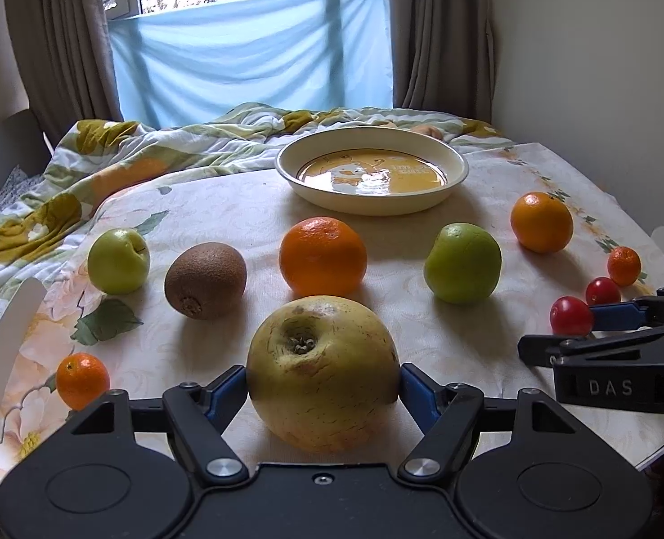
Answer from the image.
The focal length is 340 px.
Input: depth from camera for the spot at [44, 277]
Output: 56.6 centimetres
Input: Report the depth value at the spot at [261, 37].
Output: 122.3 centimetres
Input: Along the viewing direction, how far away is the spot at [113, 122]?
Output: 89.8 centimetres
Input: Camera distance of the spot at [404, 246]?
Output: 26.4 centimetres
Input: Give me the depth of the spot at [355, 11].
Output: 119.1 centimetres
